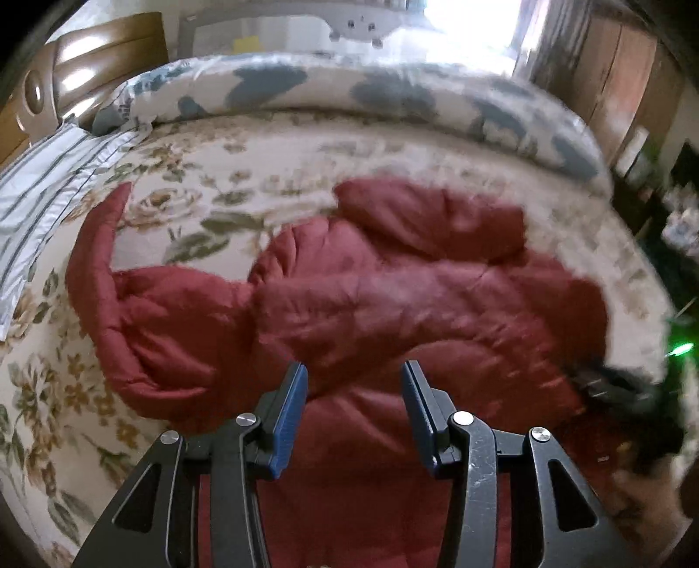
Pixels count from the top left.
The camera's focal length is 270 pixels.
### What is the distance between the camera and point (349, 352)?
15 centimetres

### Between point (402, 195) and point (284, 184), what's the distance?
20 centimetres

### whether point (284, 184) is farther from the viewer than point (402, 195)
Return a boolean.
True

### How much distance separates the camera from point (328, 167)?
40 centimetres

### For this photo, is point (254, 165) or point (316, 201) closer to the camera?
Point (316, 201)

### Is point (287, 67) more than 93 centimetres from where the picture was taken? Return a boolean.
False

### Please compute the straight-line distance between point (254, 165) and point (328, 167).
13 centimetres

